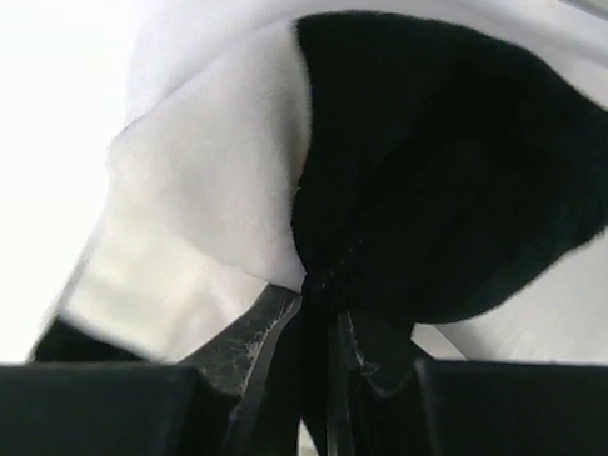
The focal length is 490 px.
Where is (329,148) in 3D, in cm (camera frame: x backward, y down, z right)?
(-14.4, -2.3, 0.8)

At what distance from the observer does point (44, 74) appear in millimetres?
168

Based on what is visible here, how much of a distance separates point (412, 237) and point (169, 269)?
0.086 m

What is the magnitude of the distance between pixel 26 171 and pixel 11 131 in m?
0.015

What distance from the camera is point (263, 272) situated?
0.156 meters

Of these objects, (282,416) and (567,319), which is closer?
(282,416)

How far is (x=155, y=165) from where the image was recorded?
0.151 m

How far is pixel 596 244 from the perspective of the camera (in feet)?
0.570

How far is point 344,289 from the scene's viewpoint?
0.128 meters

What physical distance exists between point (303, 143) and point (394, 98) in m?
0.029

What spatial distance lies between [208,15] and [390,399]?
14.5 centimetres

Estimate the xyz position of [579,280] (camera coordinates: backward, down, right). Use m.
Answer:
(-0.179, 0.020, 0.104)

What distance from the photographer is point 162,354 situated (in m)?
0.190

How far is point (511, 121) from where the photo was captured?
140mm

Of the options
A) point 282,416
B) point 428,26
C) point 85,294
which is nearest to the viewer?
point 282,416

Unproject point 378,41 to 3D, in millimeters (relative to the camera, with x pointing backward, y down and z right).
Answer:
(-139, -53, 21)

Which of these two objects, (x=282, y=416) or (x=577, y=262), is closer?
(x=282, y=416)

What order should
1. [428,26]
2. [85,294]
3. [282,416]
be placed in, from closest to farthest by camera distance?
[282,416] → [428,26] → [85,294]

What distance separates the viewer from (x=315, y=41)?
14.2cm

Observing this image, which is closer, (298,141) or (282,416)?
(282,416)

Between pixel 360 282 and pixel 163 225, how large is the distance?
0.071m

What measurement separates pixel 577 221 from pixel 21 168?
19.0 cm

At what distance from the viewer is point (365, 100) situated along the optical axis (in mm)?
141
